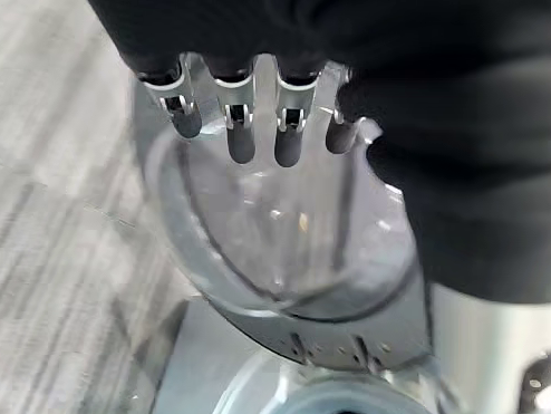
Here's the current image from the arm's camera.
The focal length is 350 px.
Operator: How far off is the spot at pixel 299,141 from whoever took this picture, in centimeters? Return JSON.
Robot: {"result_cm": 17.4}
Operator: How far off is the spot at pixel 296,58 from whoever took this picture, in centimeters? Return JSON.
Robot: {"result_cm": 9.3}
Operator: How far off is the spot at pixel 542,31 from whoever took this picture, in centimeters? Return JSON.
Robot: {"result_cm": 4.4}
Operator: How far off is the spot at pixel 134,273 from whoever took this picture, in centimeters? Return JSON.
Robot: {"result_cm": 63.9}
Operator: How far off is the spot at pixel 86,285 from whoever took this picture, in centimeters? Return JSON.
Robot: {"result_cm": 57.8}
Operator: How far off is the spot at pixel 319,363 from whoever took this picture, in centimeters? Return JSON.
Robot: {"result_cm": 41.7}
